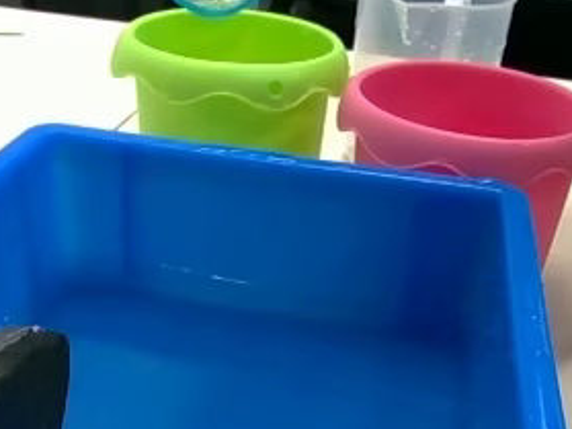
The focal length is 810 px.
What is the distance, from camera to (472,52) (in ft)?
1.650

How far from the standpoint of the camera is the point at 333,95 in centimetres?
39.9

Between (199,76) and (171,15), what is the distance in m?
0.087

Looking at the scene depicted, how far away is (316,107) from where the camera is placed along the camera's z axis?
15.53 inches

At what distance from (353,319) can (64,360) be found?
0.763 feet

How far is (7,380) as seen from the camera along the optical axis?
2.88 inches

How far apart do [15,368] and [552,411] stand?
0.150 meters

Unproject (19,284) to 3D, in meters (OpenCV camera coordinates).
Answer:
(-0.102, 0.027, 0.307)

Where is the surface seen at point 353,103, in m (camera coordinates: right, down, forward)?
(0.029, -0.048, 0.356)

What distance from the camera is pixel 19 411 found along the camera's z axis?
2.99 inches

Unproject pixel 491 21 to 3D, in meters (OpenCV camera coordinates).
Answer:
(0.122, -0.115, 0.492)

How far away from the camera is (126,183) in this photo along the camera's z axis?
325 mm

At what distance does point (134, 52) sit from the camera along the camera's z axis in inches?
15.82

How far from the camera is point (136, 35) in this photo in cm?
42.2

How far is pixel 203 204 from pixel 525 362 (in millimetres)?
153

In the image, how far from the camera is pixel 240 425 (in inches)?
11.27
